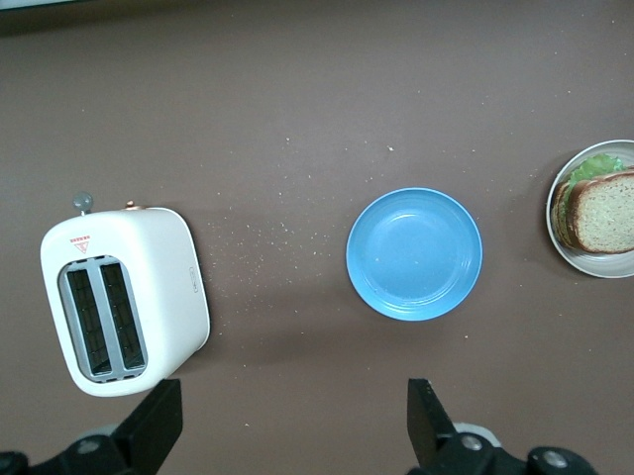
Input: After swapping the positions of the toaster and the sandwich in an editor, which side of the toaster is the sandwich on, right or left?
1: left
2: right
Output: 1
Input: Suppose the sandwich is to be moved into the toaster's column of the photo. Is the needed shift toward the left?
1: yes
2: no
Output: 1
